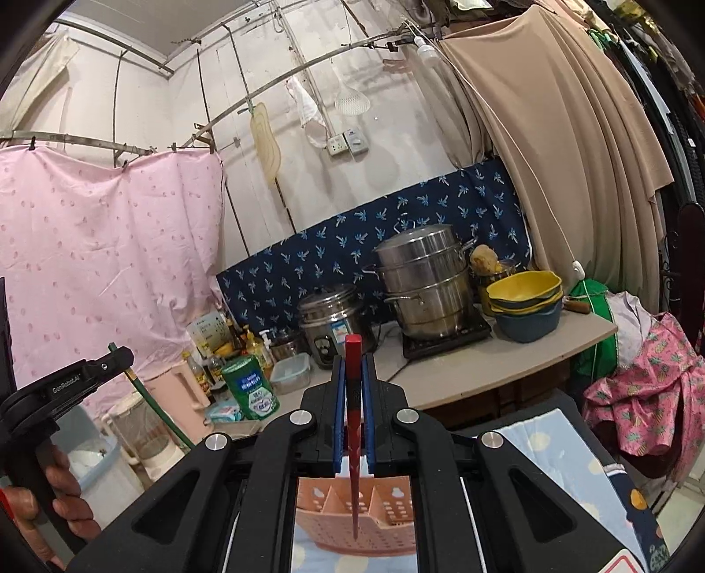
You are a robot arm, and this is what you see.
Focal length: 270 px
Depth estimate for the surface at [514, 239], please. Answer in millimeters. About 910 mm from the camera.
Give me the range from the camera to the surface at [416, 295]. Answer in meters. I'd say 0.762 m.
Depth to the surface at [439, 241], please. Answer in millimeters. Approximately 731 mm.
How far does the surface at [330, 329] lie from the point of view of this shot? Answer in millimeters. The depth is 921 mm.
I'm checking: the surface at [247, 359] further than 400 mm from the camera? yes
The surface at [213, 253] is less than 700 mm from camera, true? no
